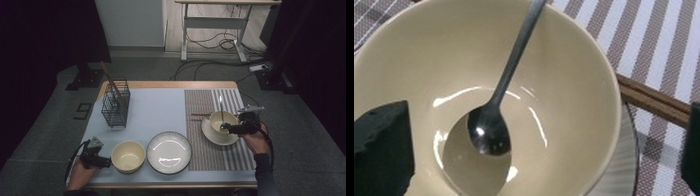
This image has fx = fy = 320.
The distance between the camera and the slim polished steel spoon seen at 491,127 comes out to 7 inches.
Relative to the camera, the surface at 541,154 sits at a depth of 8 inches.
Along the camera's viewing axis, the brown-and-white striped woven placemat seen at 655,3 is 11 inches out.
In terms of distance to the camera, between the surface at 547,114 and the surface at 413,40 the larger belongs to the surface at 547,114.
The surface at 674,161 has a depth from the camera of 8 inches.
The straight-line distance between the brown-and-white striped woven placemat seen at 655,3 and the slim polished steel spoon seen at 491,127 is 8 inches.
